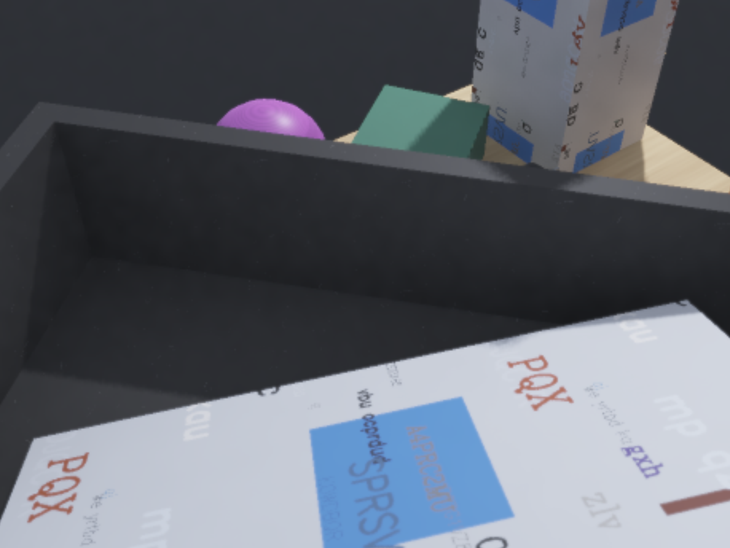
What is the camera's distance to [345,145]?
0.36 m

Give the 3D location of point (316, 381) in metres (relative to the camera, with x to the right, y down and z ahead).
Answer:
(-0.018, 0.040, 0.339)

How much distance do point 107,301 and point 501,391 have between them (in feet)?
0.60

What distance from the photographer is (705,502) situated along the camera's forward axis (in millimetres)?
238

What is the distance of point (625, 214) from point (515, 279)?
5.6 centimetres

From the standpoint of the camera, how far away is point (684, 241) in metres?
0.35

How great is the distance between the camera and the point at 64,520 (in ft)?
0.93

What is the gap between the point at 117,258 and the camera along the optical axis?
0.42 meters

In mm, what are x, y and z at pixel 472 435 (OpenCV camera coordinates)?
(34, 51, 287)

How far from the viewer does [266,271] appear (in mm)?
406

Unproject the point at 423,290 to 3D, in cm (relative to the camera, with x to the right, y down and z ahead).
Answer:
(2.5, 0.7, 39.5)

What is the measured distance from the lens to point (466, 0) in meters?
2.31

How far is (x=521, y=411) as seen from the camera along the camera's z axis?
0.29 meters

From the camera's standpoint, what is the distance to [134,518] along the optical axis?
279 mm
